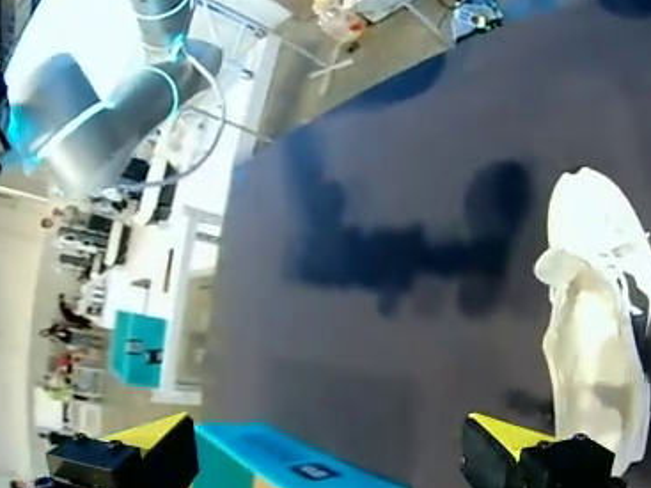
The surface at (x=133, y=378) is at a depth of 124.1 cm.
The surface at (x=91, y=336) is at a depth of 528.0 cm.
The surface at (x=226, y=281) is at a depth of 91.9 cm.
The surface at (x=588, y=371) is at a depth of 25.0 cm.
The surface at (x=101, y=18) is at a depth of 272.9 cm.
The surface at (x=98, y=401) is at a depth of 534.2 cm.
